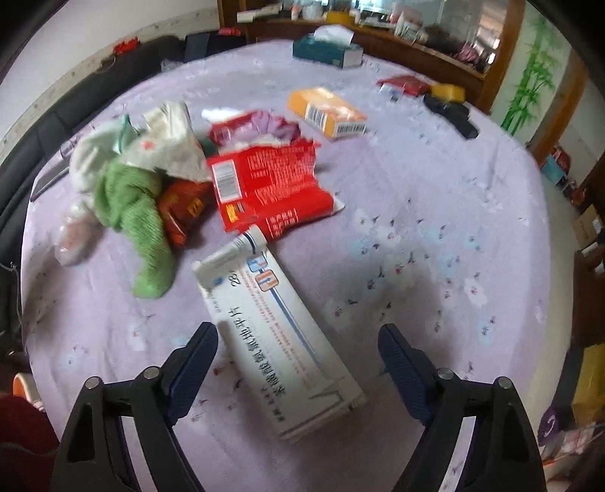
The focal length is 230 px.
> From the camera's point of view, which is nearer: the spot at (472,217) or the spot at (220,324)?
spot at (220,324)
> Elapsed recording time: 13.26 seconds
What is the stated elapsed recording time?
13.26 seconds
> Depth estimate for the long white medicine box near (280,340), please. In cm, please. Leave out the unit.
12.2
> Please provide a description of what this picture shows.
A black two-fingered gripper is positioned over a cloth-covered table that holds a white box with printed text, a red packet, a green cloth item and various other objects.
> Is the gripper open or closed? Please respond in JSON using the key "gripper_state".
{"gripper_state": "open"}
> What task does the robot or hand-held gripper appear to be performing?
Picking up a white box
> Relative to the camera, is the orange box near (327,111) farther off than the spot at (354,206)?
yes
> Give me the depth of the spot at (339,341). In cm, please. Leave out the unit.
13.4
